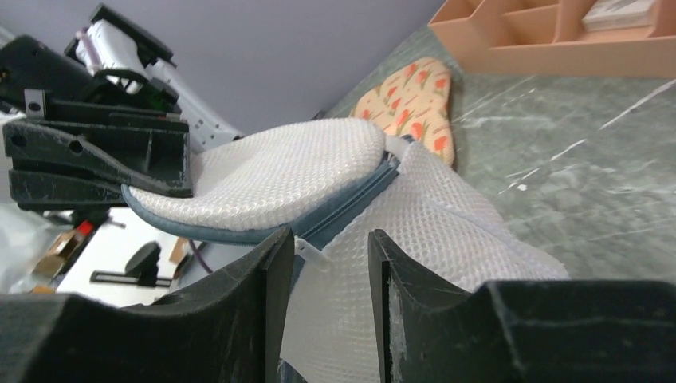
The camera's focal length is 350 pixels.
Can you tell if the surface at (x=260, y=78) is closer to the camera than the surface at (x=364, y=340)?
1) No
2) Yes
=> 1)
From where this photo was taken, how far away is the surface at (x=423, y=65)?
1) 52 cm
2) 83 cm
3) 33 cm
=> 1)
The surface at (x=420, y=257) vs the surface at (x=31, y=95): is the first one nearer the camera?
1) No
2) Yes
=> 2)
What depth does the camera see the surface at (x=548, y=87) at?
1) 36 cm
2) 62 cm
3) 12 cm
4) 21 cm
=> 1)
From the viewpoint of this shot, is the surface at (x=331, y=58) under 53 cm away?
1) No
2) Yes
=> 1)
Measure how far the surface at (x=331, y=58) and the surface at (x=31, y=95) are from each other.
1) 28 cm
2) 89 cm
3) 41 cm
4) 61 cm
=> 4)
